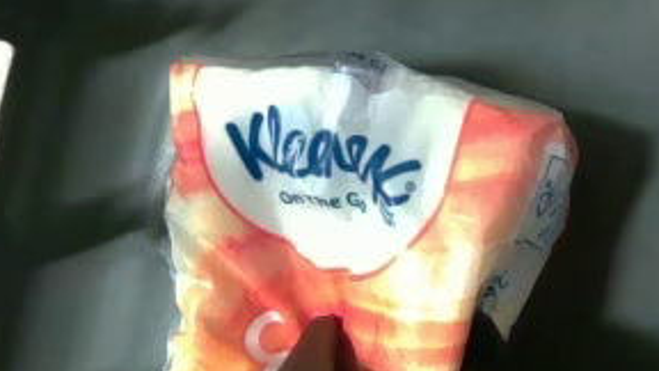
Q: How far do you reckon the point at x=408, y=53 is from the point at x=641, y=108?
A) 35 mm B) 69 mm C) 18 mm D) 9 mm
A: A)
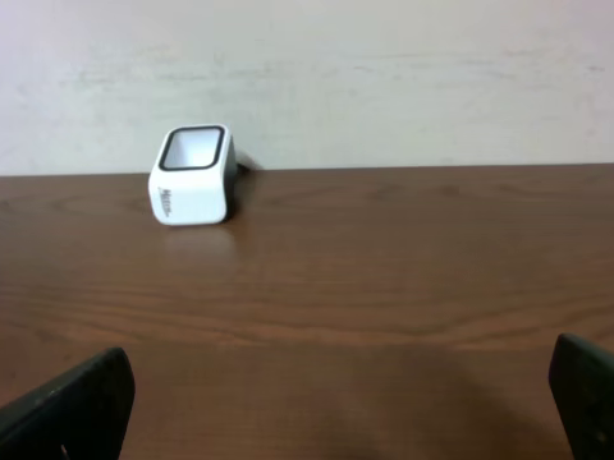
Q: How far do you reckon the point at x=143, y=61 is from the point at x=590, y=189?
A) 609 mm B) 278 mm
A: A)
